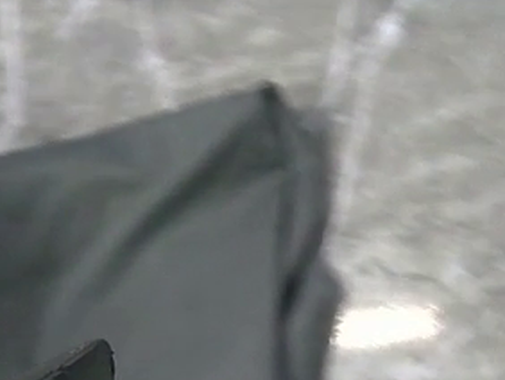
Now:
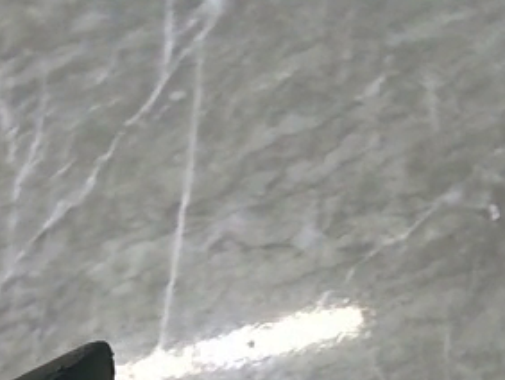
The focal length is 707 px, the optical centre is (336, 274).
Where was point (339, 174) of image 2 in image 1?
[490, 217]
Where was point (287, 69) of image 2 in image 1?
[450, 107]
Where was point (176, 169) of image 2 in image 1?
[328, 189]
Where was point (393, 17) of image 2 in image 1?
out of view
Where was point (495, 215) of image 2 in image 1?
out of view
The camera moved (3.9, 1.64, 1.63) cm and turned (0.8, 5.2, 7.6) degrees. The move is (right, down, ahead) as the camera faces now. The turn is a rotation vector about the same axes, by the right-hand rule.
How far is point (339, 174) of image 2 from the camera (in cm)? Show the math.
Match in image 1: (490, 217)
Lens distortion: small
Without the rotation = (490, 217) rotated by (-0.8, -5.2, -7.6) degrees = (416, 212)
Parallax in x = 416 - 339 = 77 px
Pixels from centre = 416 - 336 = 80 px
Depth = (focal length * move right - pixels from centre * move ahead) / parallax = (707 * 3.9 - 80 * 1.63) / 77 = (2757.3 - 130.4) / 77 = 2626.9 / 77 = 34.1 cm
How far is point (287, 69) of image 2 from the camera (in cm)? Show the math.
Match in image 1: (450, 107)
Lens distortion: small
Without the rotation = (450, 107) rotated by (-0.8, -5.2, -7.6) degrees = (363, 110)
Parallax in x = 363 - 287 = 76 px
Pixels from centre = 363 - 336 = 27 px
Depth = (focal length * move right - pixels from centre * move ahead) / parallax = (707 * 3.9 - 27 * 1.63) / 76 = (2757.3 - 44.01) / 76 = 2713.29 / 76 = 35.7 cm
